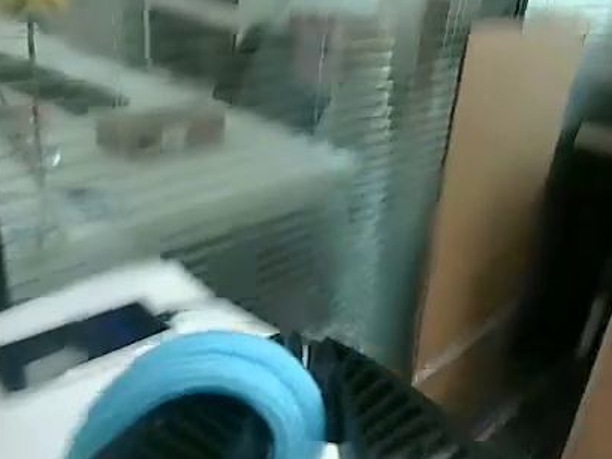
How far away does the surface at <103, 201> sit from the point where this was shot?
I'd say 75.3 cm.
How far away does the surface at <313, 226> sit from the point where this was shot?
I'd say 100.3 cm.
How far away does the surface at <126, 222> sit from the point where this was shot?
I'd say 78.2 cm.
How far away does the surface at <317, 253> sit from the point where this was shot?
I'd say 102.7 cm.
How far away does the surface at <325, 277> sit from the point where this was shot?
I'd say 105.9 cm.
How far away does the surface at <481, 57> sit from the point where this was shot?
I'd say 108.2 cm.
